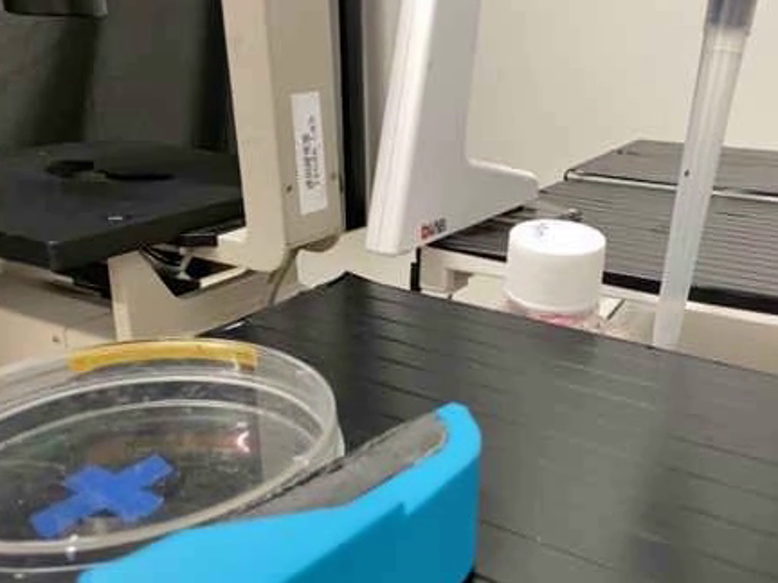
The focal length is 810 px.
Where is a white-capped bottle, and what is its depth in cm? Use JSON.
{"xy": [555, 270], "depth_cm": 32.6}
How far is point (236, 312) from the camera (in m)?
0.481
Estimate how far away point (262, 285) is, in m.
0.492
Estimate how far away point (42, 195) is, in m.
0.433
